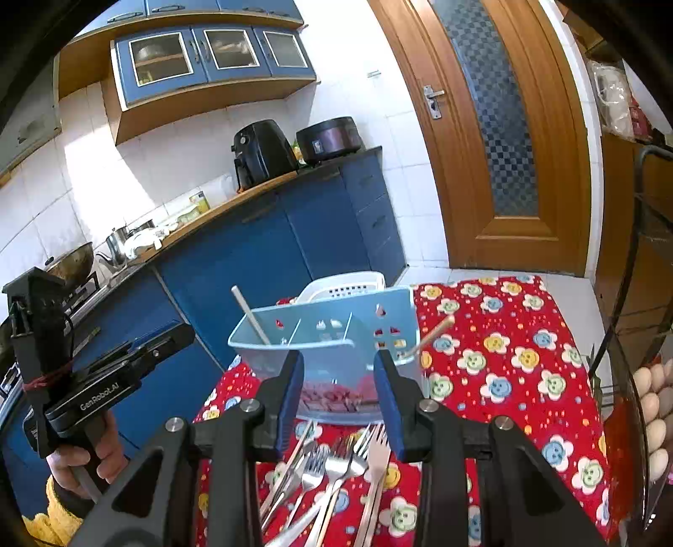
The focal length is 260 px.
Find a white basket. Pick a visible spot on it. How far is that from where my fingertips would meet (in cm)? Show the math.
Where the fingertips would meet: at (339, 363), depth ~ 12.9 cm
White basket: at (351, 283), depth ~ 42.1 cm
Ahead = object depth - fingertip depth = 42.1 - 12.9 = 29.2 cm
Right of the fingertips ~ 2.3 cm
Down from the fingertips ~ -5.1 cm
Total distance = sqrt(ahead**2 + right**2 + down**2) = sqrt(29.2**2 + 2.3**2 + (-5.1)**2) = 29.7 cm
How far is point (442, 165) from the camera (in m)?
1.127
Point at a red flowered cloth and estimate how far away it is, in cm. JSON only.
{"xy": [508, 357], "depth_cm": 27.3}
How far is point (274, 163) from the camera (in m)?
0.975
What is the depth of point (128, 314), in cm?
48.2
